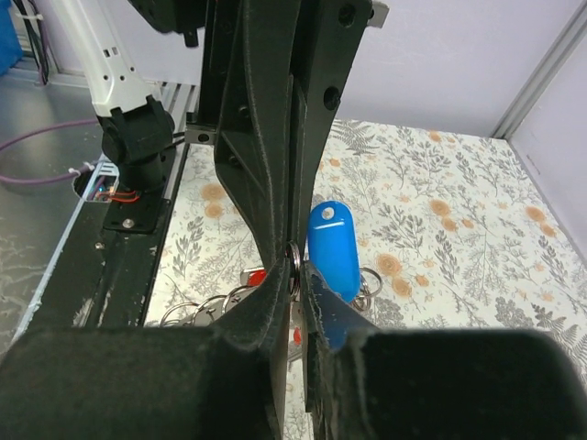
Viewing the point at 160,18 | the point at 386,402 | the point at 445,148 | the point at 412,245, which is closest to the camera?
the point at 386,402

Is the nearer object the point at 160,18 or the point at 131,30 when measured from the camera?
the point at 160,18

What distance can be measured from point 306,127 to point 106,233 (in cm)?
44.7

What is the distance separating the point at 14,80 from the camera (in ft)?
2.264

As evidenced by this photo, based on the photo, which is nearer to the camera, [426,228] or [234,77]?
[234,77]

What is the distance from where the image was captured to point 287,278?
0.121 meters

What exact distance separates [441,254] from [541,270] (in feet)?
0.582

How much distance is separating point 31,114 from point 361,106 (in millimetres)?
660

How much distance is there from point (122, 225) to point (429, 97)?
694 millimetres

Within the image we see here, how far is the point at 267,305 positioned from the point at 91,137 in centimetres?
66.1

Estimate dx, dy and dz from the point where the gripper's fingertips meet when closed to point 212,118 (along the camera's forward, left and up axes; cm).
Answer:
(4.9, 4.6, 7.7)

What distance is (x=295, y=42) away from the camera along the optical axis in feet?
0.502

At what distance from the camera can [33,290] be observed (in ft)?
1.434

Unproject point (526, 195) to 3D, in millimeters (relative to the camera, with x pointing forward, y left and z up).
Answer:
(719, -464, 58)

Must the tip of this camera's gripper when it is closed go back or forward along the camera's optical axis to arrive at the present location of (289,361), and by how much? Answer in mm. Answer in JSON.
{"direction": "forward", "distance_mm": 284}

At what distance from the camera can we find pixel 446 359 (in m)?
0.033

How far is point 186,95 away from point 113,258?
415 millimetres

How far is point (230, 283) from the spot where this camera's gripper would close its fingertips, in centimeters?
35.8

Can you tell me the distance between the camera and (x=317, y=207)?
0.158 m

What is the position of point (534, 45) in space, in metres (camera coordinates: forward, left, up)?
(0.727, -0.486, 0.366)

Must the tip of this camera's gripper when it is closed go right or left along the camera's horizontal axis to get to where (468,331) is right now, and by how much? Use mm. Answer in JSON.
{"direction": "right", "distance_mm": 17}

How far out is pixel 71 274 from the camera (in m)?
0.457

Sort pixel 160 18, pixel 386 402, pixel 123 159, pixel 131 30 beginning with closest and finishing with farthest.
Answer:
1. pixel 386 402
2. pixel 160 18
3. pixel 123 159
4. pixel 131 30

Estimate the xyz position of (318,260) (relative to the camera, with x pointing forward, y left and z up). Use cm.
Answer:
(15.0, -0.9, -1.5)

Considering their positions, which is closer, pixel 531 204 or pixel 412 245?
pixel 412 245

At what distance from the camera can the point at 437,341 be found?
0.034 meters

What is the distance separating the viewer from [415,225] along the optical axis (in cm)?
61.5
